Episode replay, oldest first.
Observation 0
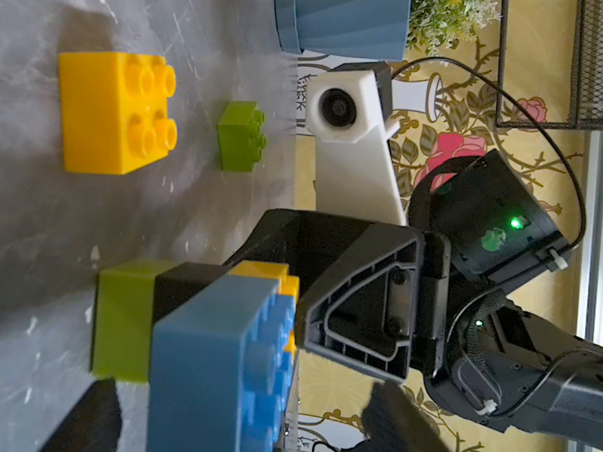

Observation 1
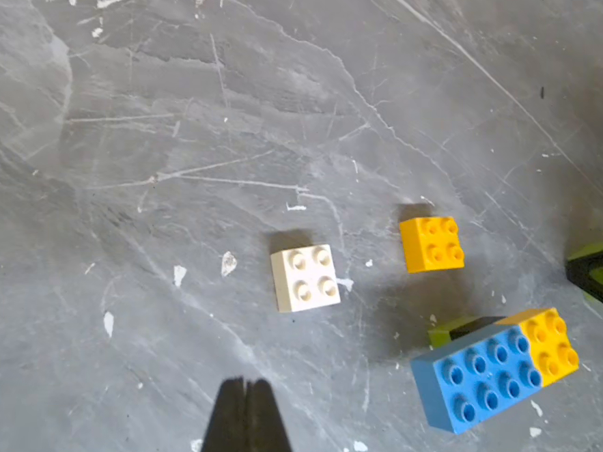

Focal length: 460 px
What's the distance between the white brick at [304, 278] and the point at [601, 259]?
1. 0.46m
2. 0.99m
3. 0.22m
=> 3.
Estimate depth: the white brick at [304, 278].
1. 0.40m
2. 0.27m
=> 2.
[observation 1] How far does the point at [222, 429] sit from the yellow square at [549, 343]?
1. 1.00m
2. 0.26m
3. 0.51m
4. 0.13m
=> 2.
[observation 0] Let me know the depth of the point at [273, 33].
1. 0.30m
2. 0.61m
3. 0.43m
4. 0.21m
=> 3.
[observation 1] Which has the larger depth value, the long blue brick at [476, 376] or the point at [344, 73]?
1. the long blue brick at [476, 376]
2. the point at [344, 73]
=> 2.
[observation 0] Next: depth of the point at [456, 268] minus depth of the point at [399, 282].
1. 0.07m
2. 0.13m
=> 1.
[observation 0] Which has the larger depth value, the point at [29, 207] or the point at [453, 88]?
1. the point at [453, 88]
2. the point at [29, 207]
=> 1.
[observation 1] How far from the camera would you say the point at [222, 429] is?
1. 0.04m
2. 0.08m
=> 2.
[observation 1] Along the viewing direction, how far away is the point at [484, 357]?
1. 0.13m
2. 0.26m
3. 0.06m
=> 2.
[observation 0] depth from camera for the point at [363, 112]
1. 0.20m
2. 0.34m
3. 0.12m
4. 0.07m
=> 1.
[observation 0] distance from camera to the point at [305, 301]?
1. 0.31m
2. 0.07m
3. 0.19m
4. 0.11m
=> 3.
